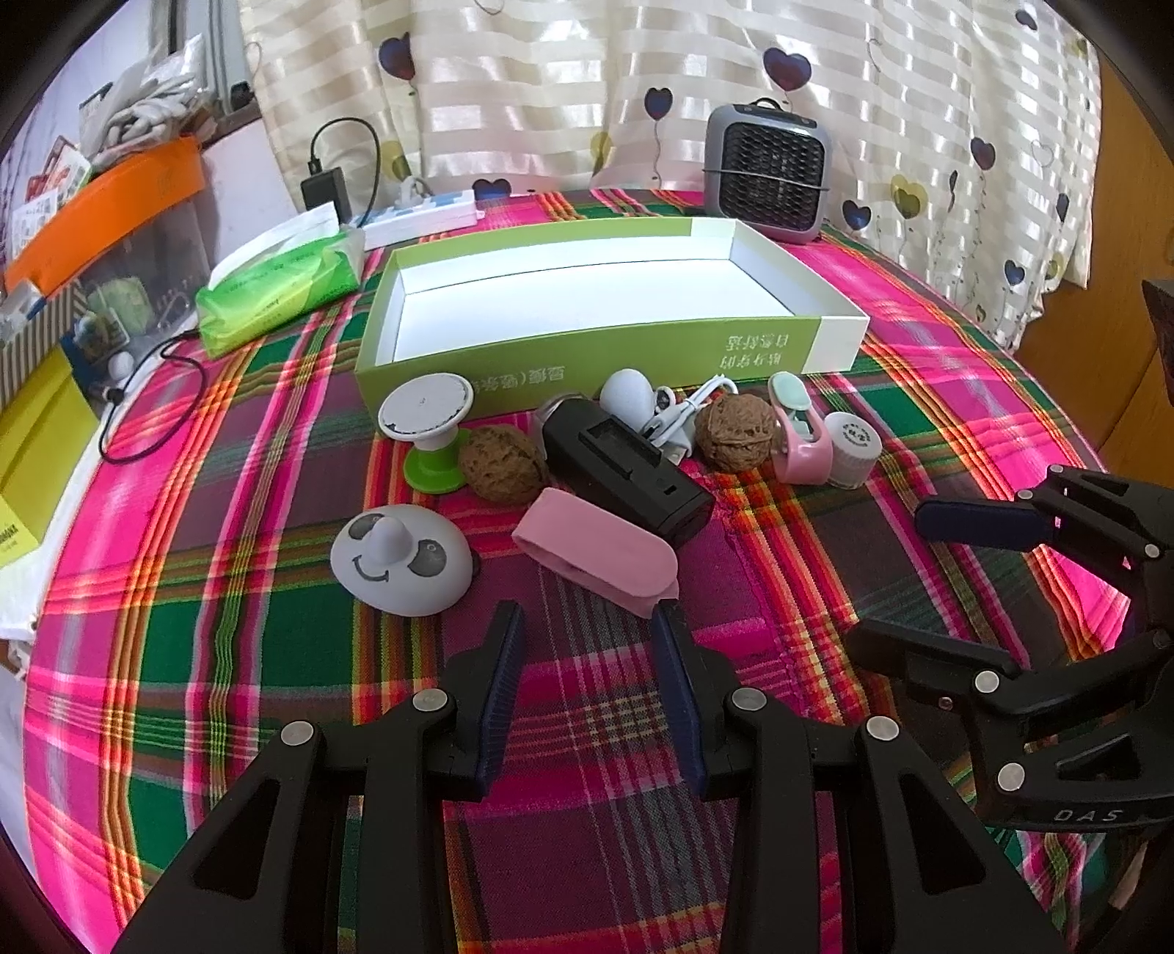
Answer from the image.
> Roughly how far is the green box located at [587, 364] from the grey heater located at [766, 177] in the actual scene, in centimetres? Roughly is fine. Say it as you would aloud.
thirty-one centimetres
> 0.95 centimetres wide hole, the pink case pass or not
no
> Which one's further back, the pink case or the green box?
the green box
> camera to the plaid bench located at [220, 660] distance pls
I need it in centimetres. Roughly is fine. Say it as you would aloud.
eleven centimetres
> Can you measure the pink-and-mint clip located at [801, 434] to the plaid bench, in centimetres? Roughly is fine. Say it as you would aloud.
twenty-three centimetres
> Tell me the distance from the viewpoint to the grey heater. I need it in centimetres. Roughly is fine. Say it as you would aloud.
thirty centimetres
